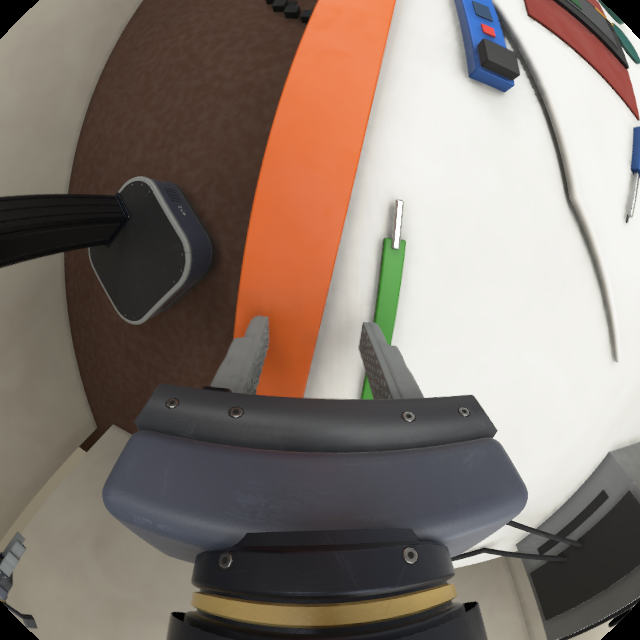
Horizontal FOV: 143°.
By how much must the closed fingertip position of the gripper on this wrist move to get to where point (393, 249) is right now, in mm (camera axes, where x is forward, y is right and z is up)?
(2, 53, 56)

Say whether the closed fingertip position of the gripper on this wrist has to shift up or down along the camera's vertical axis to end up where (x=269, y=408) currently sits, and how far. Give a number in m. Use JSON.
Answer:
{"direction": "down", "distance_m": 0.017}

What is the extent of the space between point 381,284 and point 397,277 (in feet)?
0.041

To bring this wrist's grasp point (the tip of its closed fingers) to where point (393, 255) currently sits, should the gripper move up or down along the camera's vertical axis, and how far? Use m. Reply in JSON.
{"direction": "up", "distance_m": 0.052}

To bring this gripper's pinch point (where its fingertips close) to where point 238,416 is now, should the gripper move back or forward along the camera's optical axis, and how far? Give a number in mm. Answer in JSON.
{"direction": "back", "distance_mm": 98}

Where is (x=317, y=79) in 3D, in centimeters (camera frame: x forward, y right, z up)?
(11.6, -0.2, 15.8)

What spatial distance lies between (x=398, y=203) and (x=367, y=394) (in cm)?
14.8

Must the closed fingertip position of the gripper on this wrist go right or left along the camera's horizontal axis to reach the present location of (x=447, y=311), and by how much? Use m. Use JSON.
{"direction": "right", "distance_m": 0.103}

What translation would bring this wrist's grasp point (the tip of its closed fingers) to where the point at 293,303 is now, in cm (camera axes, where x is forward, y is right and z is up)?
(0.4, -1.4, 1.9)

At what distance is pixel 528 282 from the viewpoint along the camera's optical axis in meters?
0.170

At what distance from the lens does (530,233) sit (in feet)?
0.514

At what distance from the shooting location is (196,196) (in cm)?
89.8

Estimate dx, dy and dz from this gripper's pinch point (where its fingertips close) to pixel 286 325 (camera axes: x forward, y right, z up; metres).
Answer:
(0.009, -0.020, 0.004)

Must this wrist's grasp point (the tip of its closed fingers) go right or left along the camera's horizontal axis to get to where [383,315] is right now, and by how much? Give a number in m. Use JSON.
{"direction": "right", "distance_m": 0.049}

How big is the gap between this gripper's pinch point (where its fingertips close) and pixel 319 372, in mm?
57

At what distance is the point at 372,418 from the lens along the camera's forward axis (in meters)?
0.069

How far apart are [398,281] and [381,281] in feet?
0.040

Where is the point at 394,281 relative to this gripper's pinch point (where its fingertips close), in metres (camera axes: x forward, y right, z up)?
(0.009, 0.055, 0.035)

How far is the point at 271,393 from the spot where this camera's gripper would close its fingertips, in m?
0.067

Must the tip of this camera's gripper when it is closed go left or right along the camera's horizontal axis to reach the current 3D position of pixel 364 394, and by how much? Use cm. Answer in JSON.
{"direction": "right", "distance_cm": 4.0}
